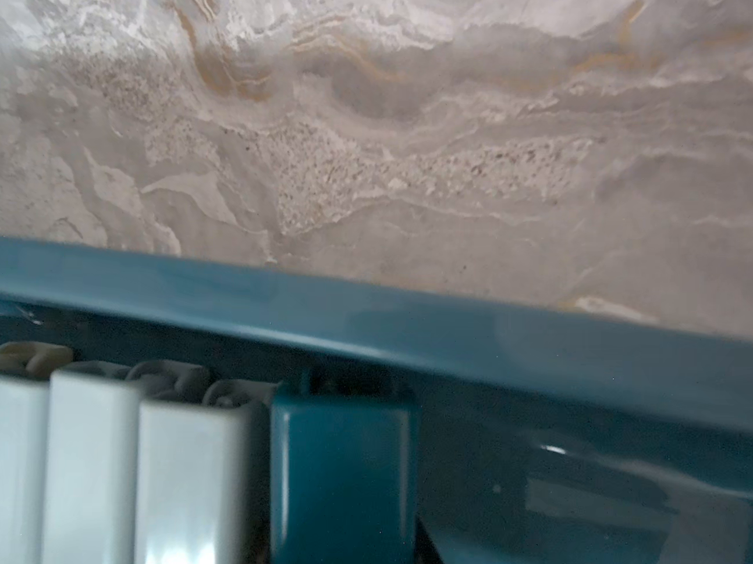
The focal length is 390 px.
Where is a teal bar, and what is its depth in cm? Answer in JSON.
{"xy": [341, 501], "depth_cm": 7.1}
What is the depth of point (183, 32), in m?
0.132
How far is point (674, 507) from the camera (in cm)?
8.8
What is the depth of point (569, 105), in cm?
10.3
